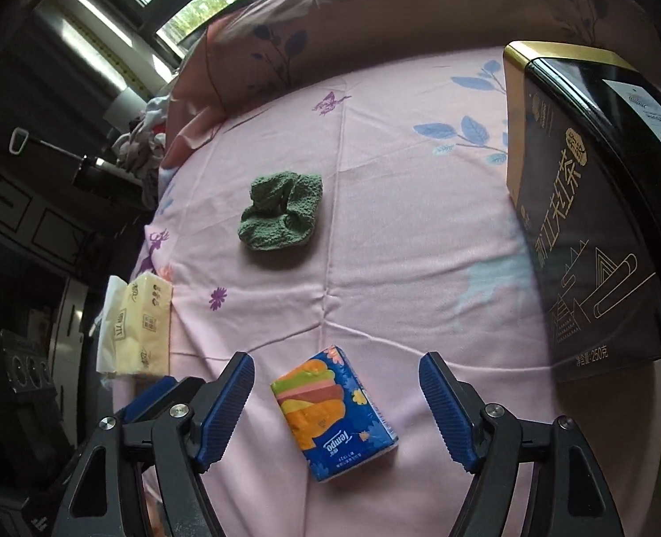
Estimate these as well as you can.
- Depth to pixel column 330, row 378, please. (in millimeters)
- 148 millimeters, roughly.
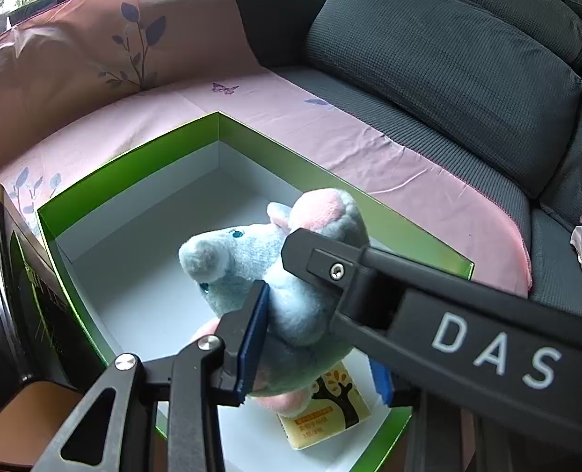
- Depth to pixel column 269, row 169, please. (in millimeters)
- 259 millimeters, roughly.
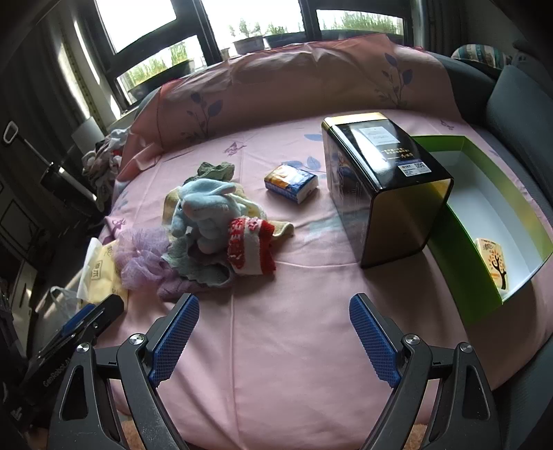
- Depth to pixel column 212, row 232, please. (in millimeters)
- 255 millimeters, roughly.
